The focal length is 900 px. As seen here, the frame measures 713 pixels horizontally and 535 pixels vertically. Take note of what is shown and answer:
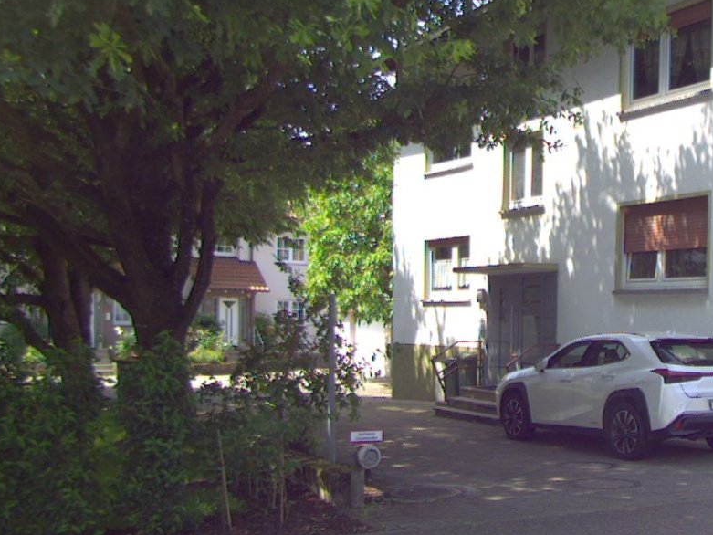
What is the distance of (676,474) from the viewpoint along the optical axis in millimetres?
8357

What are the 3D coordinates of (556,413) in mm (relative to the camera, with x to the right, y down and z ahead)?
(2618, 1834, 11507)

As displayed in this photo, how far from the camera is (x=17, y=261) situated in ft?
64.9

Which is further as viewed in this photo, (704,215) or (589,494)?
(704,215)

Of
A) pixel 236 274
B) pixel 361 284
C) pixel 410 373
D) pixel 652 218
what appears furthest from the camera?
pixel 236 274

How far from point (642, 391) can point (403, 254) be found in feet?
38.3

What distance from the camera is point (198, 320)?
37076mm

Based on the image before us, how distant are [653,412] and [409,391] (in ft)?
36.4

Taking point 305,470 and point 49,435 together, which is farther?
point 305,470

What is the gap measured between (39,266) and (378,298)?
409 inches

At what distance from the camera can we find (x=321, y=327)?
824 cm

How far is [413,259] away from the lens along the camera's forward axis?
20.9 m

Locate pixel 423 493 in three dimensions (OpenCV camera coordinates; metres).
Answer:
(0.57, 1.84, 7.59)

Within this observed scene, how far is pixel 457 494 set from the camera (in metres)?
7.59

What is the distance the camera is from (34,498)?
6.18 metres

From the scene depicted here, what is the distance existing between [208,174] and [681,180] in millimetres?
6660

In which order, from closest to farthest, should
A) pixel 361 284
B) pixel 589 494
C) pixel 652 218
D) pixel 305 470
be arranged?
pixel 589 494 → pixel 305 470 → pixel 652 218 → pixel 361 284

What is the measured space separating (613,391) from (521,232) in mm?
5836

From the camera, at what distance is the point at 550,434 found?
480 inches

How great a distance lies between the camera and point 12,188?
9.30 metres

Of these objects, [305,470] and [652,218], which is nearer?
[305,470]

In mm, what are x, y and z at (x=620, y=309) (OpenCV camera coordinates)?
(4150, 597, 13710)

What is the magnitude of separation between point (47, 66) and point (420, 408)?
482 inches
